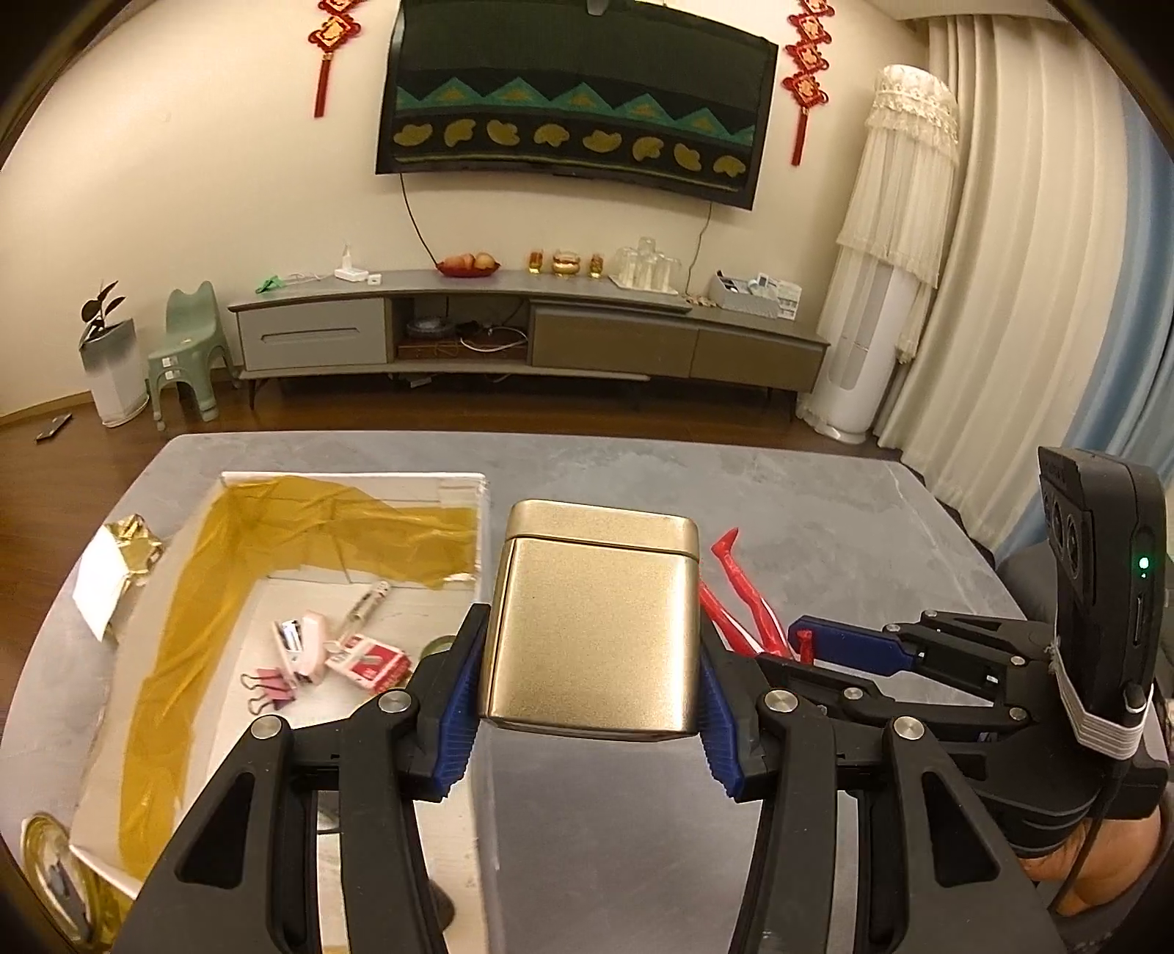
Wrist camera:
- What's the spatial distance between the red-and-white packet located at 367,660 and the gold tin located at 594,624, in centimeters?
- Around 24.9 cm.
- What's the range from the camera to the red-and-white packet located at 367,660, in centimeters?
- 26.8 cm.
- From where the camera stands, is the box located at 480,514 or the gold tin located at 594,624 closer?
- The gold tin.
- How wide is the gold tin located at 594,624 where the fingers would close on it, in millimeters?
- 45 mm
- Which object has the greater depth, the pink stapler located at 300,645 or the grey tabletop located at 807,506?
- That would be the grey tabletop.
